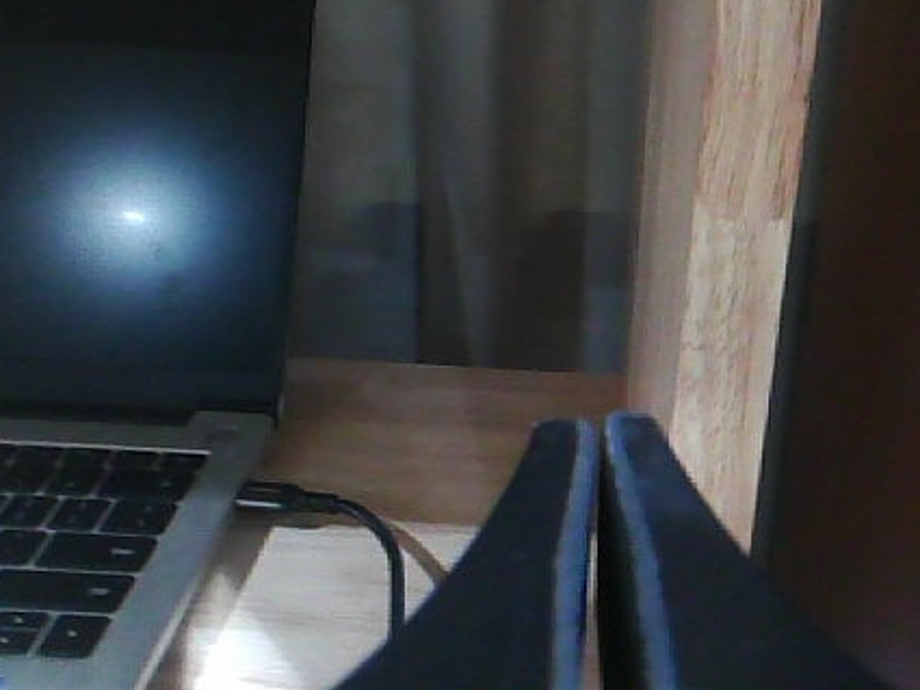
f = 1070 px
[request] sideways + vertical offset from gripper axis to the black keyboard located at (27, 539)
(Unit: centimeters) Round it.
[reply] Left 19 cm and down 16 cm.
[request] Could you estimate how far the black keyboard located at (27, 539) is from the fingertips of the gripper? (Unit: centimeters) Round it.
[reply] 32 cm.
